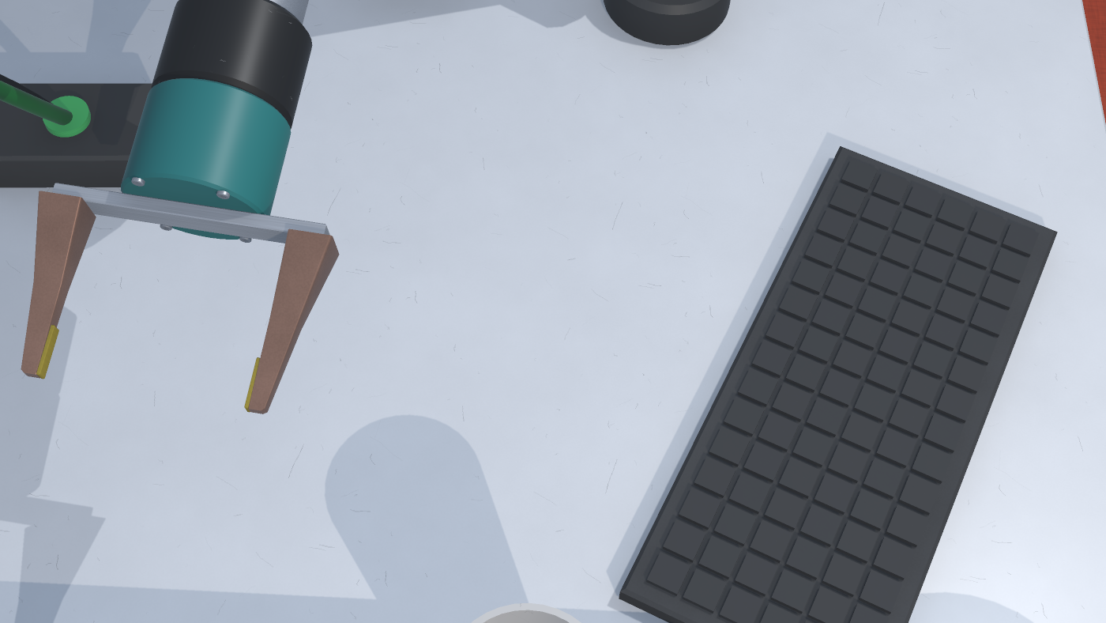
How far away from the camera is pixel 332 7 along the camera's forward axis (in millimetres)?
902

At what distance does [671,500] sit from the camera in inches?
28.51

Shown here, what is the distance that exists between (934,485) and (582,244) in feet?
0.761

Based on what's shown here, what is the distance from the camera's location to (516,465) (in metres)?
0.747

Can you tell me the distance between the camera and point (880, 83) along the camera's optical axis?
2.892 ft

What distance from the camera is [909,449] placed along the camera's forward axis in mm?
738

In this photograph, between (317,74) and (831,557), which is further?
(317,74)

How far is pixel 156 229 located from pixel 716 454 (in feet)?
1.104

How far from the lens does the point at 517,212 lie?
82.7 cm

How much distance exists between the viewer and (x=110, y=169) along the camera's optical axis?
2.666 ft

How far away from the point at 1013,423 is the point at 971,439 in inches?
1.41

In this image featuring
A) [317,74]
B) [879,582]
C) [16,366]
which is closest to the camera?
[879,582]

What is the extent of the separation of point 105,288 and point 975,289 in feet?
1.552

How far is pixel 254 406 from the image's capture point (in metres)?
0.554

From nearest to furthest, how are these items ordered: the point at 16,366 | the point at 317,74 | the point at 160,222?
1. the point at 160,222
2. the point at 16,366
3. the point at 317,74

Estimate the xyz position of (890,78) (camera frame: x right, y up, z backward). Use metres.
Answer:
(0.205, 0.141, -0.883)

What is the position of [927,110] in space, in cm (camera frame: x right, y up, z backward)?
(22.5, 12.0, -87.2)

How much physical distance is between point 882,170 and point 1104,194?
13.3 centimetres

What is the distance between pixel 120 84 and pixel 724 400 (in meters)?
0.387

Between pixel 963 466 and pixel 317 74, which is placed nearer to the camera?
pixel 963 466

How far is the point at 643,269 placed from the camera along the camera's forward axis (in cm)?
80.9

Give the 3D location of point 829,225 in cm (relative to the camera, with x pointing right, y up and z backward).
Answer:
(15.4, 4.8, -80.7)
